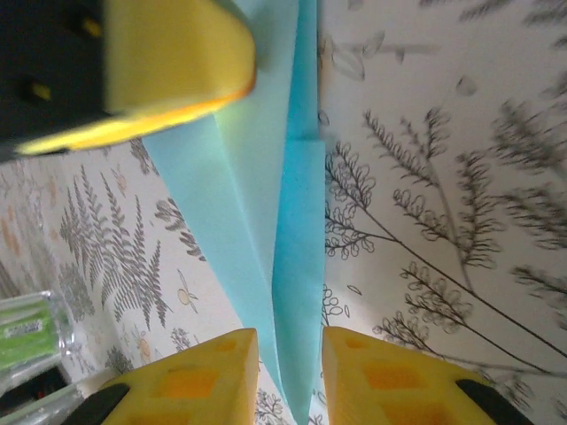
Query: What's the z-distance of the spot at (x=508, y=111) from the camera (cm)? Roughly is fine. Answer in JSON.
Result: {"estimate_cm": 7}
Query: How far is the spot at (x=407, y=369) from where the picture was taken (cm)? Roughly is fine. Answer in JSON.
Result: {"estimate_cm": 7}
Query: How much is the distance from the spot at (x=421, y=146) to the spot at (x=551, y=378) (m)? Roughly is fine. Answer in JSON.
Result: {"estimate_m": 0.06}
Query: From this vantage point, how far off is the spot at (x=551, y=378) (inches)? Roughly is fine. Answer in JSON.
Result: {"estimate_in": 3}
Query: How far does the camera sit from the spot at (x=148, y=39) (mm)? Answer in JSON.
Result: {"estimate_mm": 71}
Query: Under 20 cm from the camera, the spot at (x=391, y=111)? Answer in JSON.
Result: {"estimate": true}
